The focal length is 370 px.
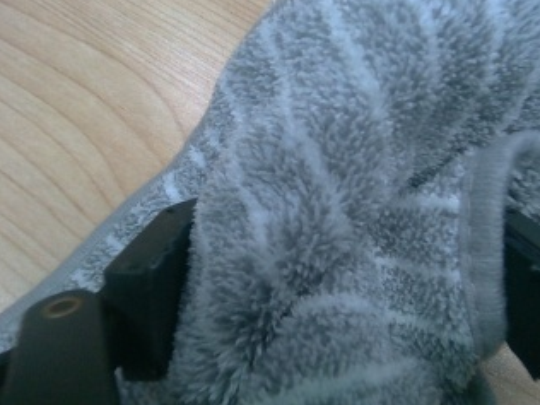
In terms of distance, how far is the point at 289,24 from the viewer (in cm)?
7.7

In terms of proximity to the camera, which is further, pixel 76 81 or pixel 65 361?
pixel 76 81

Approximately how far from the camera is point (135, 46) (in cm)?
12.9

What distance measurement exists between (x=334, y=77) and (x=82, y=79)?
0.313 ft

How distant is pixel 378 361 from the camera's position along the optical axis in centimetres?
7.5

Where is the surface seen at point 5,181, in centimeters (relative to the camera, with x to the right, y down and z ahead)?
(-8.2, -0.6, 12.4)

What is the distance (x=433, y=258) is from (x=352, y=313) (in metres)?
0.021

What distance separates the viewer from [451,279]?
76mm

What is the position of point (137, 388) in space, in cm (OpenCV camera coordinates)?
(-2.6, 3.7, 7.6)

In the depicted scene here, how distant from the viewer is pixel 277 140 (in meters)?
0.072

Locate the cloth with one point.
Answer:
[344,168]

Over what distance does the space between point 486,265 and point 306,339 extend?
41 millimetres

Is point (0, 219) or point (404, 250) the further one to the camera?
point (0, 219)

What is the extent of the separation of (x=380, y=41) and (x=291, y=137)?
0.085 ft

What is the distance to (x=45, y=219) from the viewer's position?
12.0cm

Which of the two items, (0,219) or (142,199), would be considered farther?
(0,219)

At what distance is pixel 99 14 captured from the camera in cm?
13.4

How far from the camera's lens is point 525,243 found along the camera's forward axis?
7.1 cm
